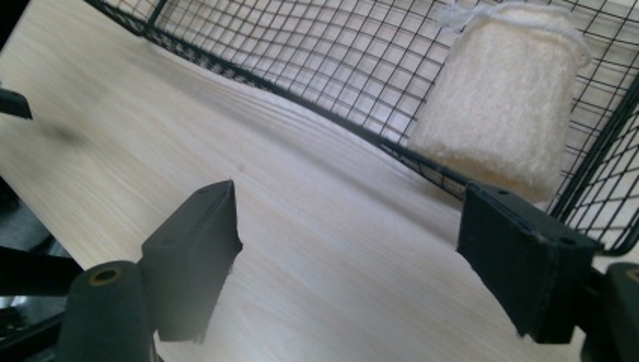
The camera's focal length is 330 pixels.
For this image, is the spot at (42,180) less than 20 cm away from the camera? Write 1 for yes and 0 for no. -> 0
In the actual world, the spot at (373,323) is how far from the spot at (42,180)? -> 35.0 cm.
how about the spot at (152,107), is it farther than 50 cm from the camera
Write 1 for yes and 0 for no. -> 0
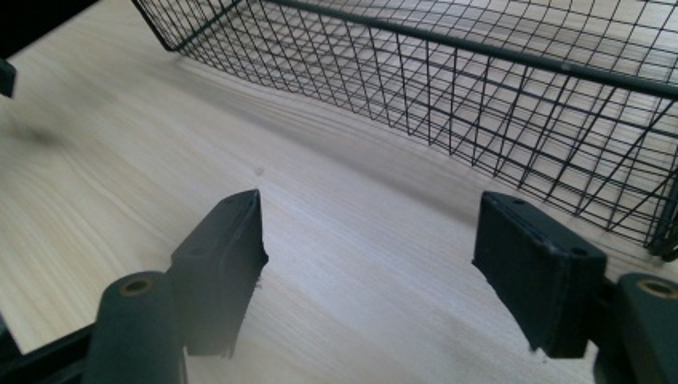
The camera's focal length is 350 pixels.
For this image, is the spot at (323,343) less than 6 cm away from the camera? Write 1 for yes and 0 for no. -> 0
In the actual world, the spot at (400,167) is how far from the spot at (501,167)? -> 5.2 cm.
how about the spot at (291,340), is it farther than 38 cm from the camera
Write 1 for yes and 0 for no. -> 0
